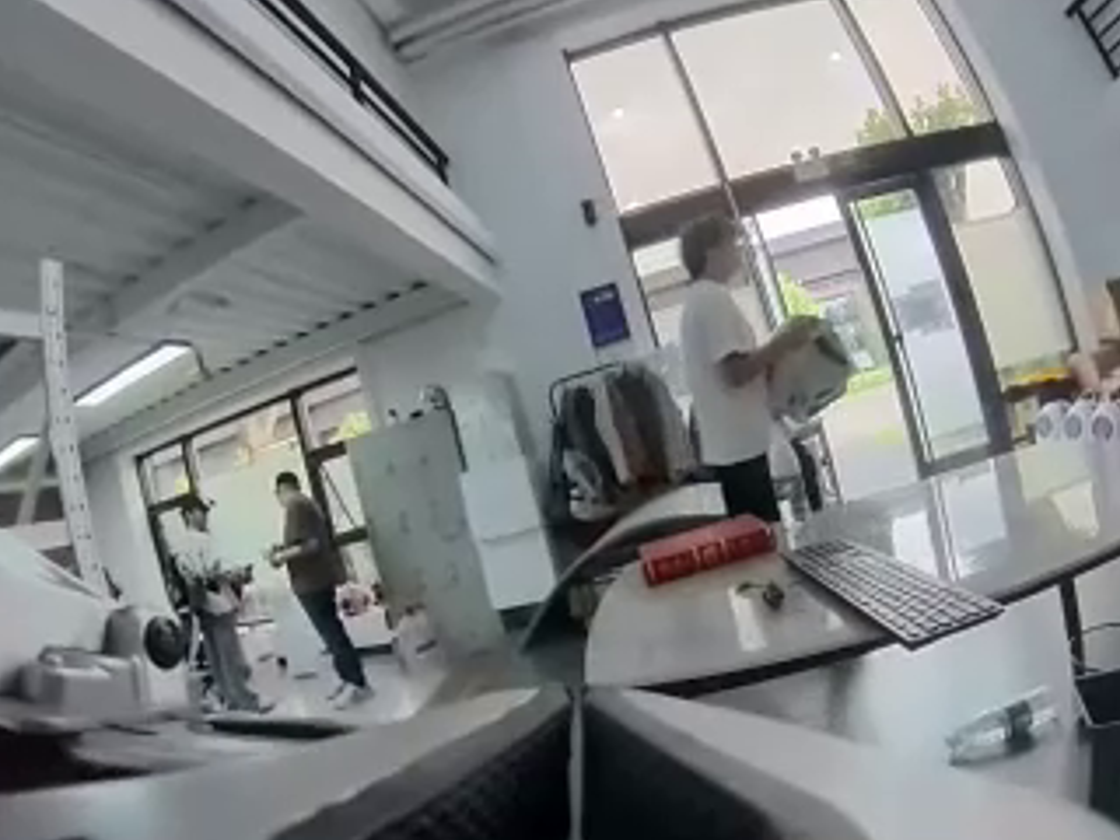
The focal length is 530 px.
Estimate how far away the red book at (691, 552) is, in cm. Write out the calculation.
Physical span ~ 25.8 cm
Edges: (645, 566), (769, 529)
Apparent span = sqrt((769 - 645)**2 + (566 - 529)**2) = 129 px
Depth = focal length * physical span / apparent span = 530 * 25.8 / 129 = 106.0 cm
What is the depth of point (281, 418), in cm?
476.6
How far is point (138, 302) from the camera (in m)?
2.42
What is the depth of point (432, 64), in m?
4.15
